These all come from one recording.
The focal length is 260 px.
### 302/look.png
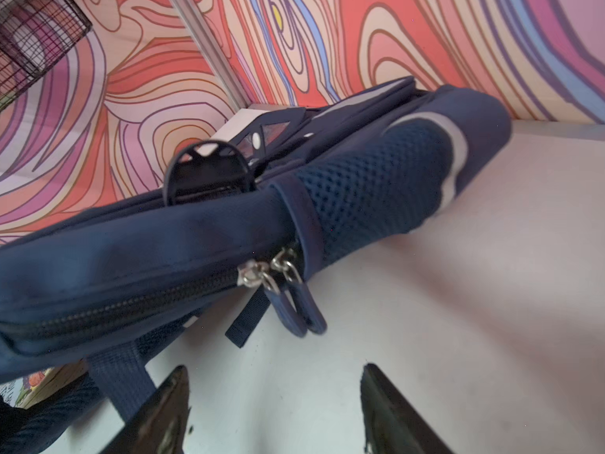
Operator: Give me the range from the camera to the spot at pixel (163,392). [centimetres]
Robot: 7.2
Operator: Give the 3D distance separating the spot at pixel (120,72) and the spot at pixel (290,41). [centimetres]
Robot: 38.3
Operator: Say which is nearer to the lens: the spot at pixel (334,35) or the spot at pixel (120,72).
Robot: spot at pixel (334,35)
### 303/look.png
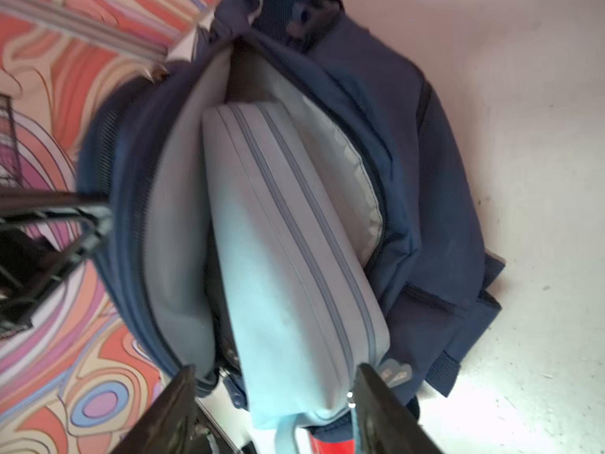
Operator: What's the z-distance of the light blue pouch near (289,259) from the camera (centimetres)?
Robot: 14.8
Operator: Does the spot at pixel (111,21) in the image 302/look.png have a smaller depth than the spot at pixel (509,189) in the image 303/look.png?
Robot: No
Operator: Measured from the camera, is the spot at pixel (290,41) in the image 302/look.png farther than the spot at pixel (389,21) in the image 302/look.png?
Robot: Yes
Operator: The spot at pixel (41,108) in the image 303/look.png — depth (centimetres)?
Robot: 48.2
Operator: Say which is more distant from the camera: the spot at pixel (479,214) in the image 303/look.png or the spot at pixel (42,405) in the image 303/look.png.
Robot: spot at pixel (42,405) in the image 303/look.png
